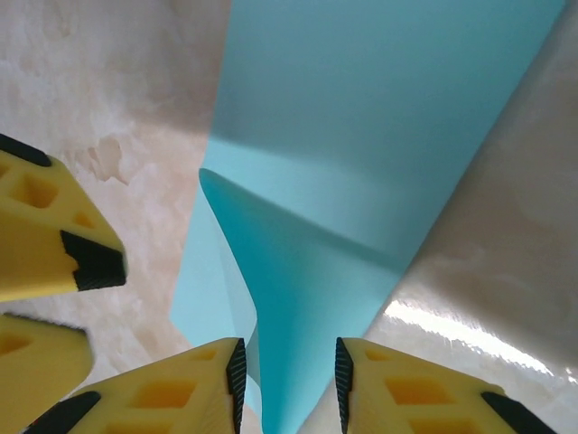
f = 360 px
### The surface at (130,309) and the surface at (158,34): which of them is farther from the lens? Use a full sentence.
Checking the surface at (130,309) against the surface at (158,34), the farther from the camera turns out to be the surface at (130,309).

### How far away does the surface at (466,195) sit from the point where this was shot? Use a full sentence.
From the viewpoint of this photo, the surface at (466,195) is 9.6 cm away.

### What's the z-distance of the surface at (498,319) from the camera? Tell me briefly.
The scene depth at the surface at (498,319) is 9.8 cm.

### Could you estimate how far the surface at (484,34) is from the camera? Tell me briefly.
The surface at (484,34) sits 8.6 cm from the camera.

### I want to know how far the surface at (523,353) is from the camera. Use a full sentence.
As far as I can tell, the surface at (523,353) is 9.6 cm from the camera.

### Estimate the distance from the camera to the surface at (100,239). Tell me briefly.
The surface at (100,239) is at a depth of 9.4 cm.

